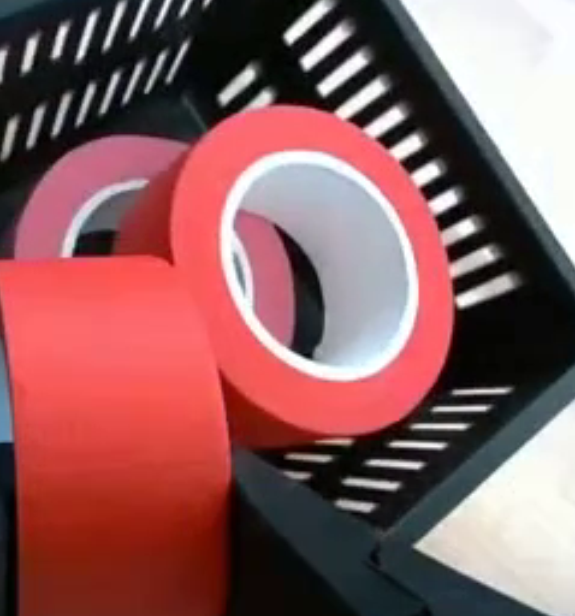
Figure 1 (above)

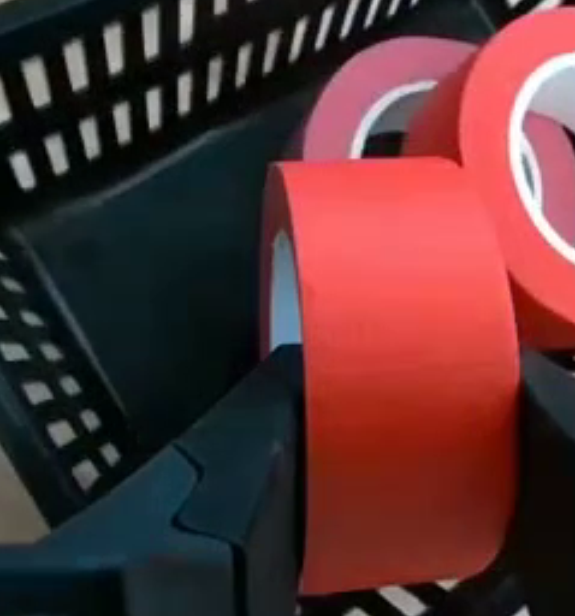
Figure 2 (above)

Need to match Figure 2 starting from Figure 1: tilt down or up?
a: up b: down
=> b
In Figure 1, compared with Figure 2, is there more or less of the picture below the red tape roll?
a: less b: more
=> a
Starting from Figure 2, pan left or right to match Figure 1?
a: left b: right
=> b
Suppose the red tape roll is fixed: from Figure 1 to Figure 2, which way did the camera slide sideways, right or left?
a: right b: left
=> b
